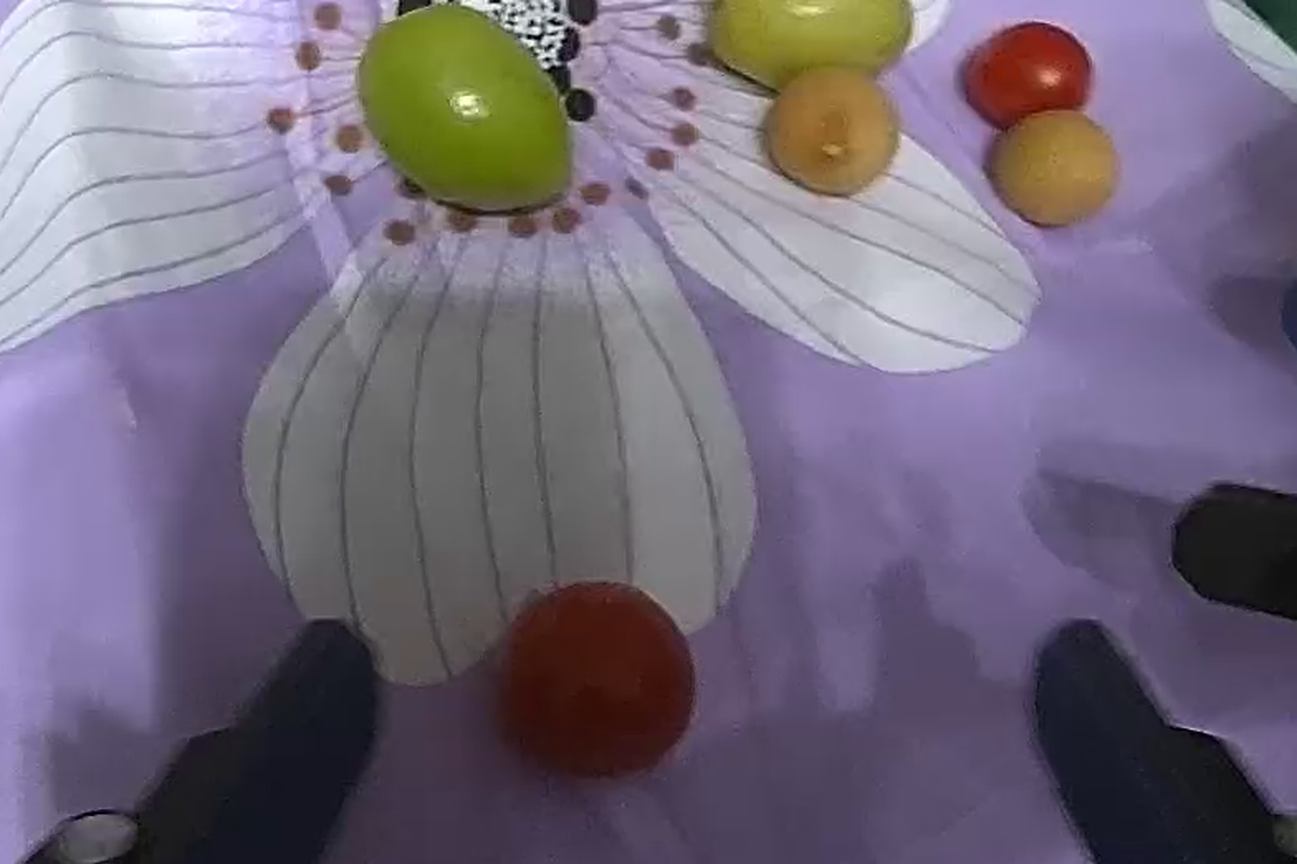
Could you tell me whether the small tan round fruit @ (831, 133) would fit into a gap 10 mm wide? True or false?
False.
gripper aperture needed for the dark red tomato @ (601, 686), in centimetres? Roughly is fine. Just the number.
3
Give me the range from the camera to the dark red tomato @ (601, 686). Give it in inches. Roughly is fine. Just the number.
5
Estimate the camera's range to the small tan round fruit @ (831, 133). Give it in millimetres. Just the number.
197
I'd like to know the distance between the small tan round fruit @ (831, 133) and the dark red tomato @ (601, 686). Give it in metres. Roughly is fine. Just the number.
0.12
